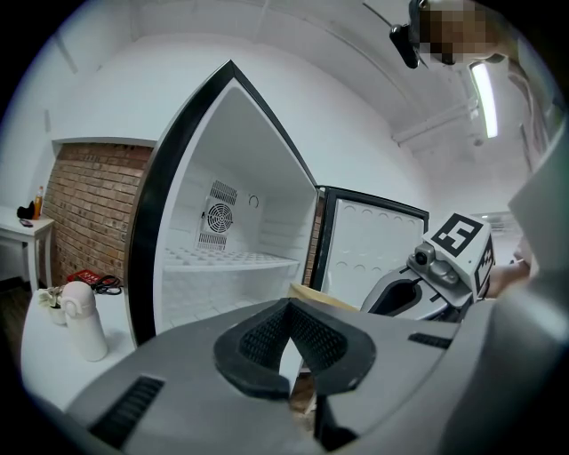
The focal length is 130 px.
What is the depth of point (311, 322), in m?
0.07
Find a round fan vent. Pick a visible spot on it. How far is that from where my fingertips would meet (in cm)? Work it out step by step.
Where the fingertips would meet: at (294, 289), depth ≈ 11.0 cm
Round fan vent: at (220, 219), depth ≈ 34.7 cm
Ahead = object depth - fingertip depth = 34.7 - 11.0 = 23.7 cm
Right of the fingertips ≈ -18.9 cm
Down from the fingertips ≈ -7.9 cm
Total distance = sqrt(ahead^2 + right^2 + down^2) = sqrt(23.7^2 + (-18.9)^2 + (-7.9)^2) = 31.3 cm
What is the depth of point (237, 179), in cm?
39.4
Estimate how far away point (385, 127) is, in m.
1.38
